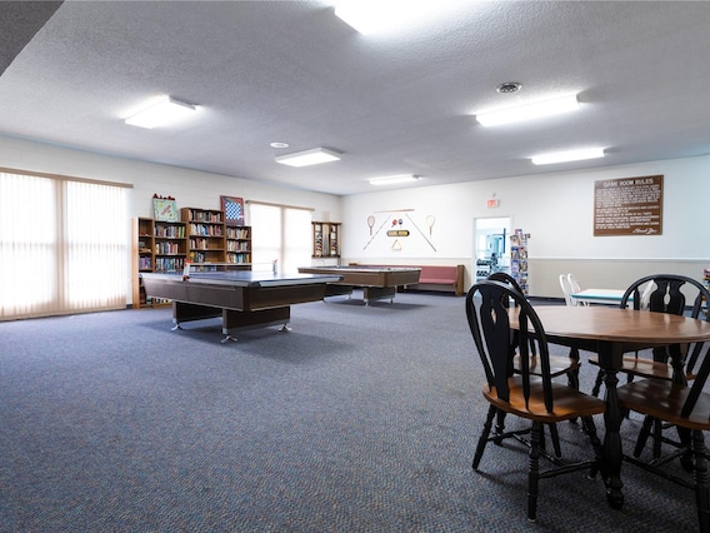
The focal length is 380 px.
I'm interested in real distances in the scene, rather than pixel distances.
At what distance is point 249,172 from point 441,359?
6.77 m

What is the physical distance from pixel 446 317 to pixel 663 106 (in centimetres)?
414

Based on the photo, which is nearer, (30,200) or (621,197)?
(30,200)

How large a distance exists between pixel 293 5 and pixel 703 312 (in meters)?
7.80

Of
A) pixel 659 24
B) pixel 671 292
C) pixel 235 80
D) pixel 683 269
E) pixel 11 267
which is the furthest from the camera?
pixel 683 269

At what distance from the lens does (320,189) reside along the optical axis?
1138 cm

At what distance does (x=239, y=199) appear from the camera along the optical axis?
9.59 metres

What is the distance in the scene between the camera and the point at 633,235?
320 inches

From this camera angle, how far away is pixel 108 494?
1753mm

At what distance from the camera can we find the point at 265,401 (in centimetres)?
289

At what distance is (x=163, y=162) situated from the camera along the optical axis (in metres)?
7.99

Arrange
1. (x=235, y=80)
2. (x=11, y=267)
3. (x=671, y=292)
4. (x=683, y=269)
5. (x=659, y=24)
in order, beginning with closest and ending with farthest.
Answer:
(x=671, y=292) → (x=659, y=24) → (x=235, y=80) → (x=11, y=267) → (x=683, y=269)

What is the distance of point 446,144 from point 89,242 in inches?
269

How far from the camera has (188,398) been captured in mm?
2921

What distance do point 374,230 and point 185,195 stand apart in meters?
5.57

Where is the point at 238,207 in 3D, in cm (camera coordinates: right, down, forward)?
(-291, -147, 950)

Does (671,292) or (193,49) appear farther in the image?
(193,49)

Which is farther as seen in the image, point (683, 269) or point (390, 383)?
point (683, 269)

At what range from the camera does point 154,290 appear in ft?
19.5

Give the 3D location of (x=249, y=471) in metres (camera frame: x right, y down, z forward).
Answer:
(-0.54, 1.04, 1.95)

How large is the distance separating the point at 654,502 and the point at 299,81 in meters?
4.40

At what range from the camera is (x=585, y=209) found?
8.61 metres

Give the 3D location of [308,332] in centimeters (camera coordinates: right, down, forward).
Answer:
(-66, 93, 540)
